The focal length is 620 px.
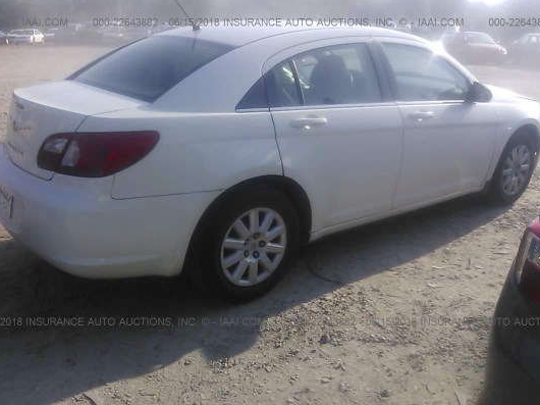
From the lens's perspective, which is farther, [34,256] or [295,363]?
[34,256]

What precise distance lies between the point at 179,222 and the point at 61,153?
2.21ft

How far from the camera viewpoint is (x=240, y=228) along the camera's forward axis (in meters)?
3.44

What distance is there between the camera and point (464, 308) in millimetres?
3616

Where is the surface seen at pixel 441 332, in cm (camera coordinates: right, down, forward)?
(94, 71, 336)

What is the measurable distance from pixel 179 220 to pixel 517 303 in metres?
1.72

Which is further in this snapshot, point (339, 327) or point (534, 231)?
point (339, 327)

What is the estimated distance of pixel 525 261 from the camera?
6.96ft

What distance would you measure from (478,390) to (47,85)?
10.1ft

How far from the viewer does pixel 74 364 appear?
3041mm

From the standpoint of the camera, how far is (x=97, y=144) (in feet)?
9.81

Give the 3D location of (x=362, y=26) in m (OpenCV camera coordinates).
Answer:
(0.67, -1.28, 4.44)

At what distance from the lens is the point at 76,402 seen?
277 centimetres

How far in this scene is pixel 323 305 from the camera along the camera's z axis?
11.9 ft

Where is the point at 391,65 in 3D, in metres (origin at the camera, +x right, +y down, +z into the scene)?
(0.85, -0.95, 4.26)

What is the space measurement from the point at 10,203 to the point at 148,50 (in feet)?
4.37

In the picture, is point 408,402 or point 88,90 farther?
point 88,90

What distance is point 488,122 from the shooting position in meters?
4.82

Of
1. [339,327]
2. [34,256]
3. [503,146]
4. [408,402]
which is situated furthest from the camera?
[503,146]

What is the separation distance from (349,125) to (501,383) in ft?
6.88

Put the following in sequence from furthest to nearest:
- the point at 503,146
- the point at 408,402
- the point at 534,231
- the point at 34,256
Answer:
1. the point at 503,146
2. the point at 34,256
3. the point at 408,402
4. the point at 534,231

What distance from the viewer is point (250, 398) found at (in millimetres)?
2813

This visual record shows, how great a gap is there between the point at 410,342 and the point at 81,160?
193 centimetres
